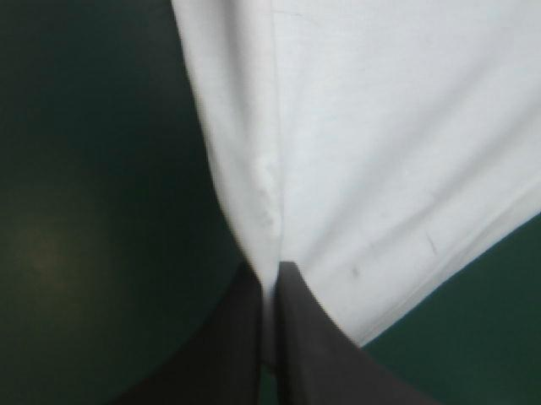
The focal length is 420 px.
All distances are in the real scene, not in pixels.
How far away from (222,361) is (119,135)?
0.510ft

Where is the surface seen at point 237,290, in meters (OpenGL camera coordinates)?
(-0.007, -0.025, -0.097)

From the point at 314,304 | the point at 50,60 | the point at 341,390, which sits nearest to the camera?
the point at 341,390

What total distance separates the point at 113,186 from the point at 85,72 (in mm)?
55

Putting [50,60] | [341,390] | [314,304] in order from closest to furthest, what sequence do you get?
[341,390]
[314,304]
[50,60]

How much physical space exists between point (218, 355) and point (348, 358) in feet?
0.073

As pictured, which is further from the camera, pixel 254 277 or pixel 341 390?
pixel 254 277

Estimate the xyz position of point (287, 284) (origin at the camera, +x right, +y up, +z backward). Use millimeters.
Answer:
(5, -25, -100)

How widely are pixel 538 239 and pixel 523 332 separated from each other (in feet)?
0.188

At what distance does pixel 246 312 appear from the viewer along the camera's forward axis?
0.088 metres

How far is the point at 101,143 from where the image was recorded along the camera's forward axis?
20.1 cm

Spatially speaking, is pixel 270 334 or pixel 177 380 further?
pixel 270 334

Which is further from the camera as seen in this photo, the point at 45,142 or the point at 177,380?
the point at 45,142

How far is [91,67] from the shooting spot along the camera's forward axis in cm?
19.7

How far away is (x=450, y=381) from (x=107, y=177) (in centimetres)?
22.6

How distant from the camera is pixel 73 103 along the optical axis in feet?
0.648

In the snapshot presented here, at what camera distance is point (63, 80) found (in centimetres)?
19.6

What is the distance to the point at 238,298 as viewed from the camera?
9.3 centimetres

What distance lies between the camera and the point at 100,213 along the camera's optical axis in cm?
20.4

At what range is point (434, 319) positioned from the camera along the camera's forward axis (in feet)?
0.797

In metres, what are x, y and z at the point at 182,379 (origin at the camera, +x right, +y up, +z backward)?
(-0.013, -0.030, -0.065)

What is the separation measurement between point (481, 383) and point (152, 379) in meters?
0.254

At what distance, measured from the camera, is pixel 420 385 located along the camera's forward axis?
24.4 cm
